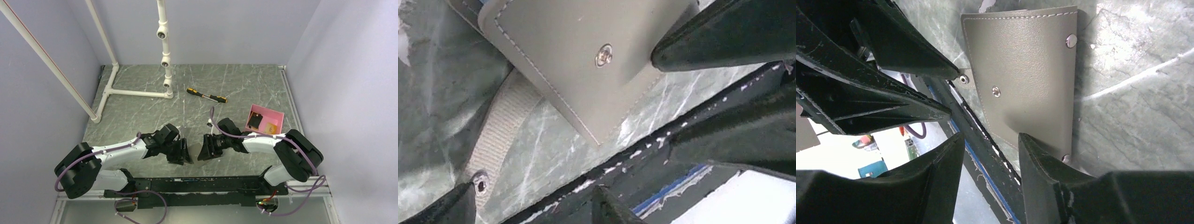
I'm aiming for the card holder located at (593, 13): left or right from here? Right
In the direction the gripper is pointing, how far off is the card holder located at (593, 13)? Spell it out. Three centimetres
